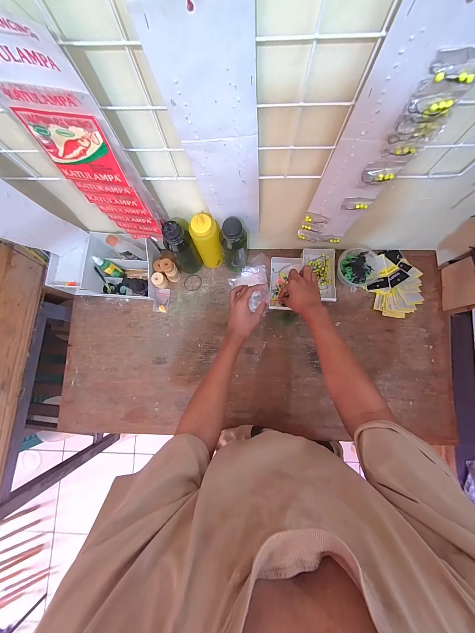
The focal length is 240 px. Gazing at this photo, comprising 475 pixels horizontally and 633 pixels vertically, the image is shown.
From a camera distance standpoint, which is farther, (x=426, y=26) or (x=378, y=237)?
(x=378, y=237)

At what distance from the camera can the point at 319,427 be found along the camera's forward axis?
59.1cm

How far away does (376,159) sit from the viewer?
326 millimetres

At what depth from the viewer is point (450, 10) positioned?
191 mm

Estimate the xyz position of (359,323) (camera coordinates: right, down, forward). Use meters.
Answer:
(0.318, 0.017, 0.630)

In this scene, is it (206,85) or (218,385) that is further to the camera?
(218,385)

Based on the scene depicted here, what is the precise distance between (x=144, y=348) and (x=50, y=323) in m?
0.88

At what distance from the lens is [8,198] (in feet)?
1.24

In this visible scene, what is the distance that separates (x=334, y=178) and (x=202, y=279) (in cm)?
39.7

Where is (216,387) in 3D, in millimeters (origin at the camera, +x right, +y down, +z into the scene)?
(-39, 133, 450)

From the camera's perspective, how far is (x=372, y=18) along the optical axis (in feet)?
0.69

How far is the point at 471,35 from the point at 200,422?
1.735ft

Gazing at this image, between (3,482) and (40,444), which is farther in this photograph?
(40,444)

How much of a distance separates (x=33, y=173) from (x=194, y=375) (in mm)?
504

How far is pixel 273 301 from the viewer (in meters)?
0.64

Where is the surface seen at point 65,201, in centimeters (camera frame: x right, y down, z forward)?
(-34.8, -23.3, 48.9)

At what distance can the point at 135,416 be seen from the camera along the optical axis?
2.045 ft

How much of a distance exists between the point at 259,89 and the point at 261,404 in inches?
23.49

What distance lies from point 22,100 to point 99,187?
0.393 feet

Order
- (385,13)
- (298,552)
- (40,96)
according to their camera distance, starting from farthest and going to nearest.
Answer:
1. (40,96)
2. (385,13)
3. (298,552)

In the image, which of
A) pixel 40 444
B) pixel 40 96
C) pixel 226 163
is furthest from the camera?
pixel 40 444

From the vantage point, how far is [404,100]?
255 millimetres

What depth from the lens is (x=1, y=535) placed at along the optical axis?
110.8 cm
